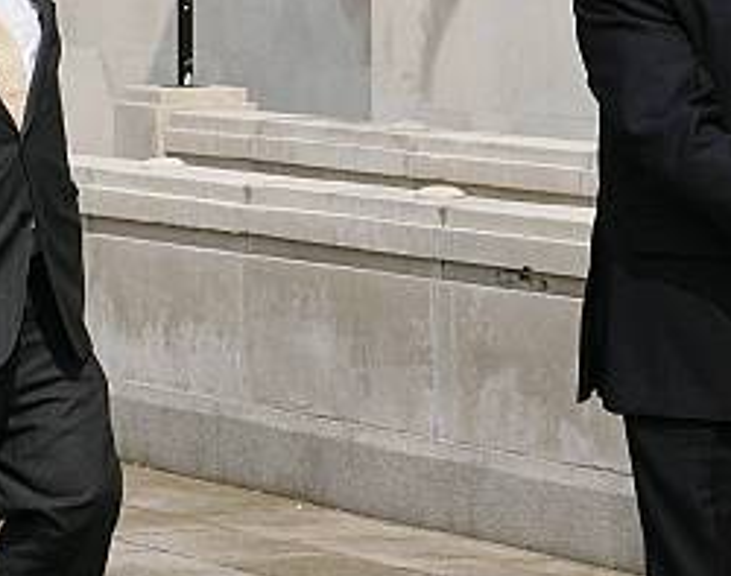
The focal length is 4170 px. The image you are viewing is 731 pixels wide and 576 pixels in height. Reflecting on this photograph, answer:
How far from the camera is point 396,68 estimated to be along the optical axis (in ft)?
65.9

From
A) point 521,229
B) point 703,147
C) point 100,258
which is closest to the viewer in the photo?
point 703,147

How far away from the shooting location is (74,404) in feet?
26.3

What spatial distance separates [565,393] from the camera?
36.8 feet

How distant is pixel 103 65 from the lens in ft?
78.9

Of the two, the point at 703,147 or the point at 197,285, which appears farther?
the point at 197,285

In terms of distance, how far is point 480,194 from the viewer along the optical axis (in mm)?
14297

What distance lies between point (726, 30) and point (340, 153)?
8.43 meters

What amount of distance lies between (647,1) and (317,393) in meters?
5.69

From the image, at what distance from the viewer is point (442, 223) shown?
11.7 meters

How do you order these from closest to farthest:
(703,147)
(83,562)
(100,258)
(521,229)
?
(703,147), (83,562), (521,229), (100,258)

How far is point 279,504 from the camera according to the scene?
1249 centimetres

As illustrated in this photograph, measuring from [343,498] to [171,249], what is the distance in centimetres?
116

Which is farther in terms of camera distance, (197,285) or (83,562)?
(197,285)

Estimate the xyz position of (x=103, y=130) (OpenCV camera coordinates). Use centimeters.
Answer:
(-150, -91, 2413)

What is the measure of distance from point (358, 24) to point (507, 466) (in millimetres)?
10424

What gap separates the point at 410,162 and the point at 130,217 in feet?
5.79

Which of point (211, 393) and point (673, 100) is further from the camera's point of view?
point (211, 393)

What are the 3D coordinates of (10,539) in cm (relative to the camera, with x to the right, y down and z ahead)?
(-68, 48, 804)

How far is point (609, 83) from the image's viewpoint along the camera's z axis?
22.3 feet

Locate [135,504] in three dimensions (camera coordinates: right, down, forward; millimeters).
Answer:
(-689, 650, 12564)

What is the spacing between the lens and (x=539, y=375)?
445 inches

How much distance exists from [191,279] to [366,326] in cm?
104
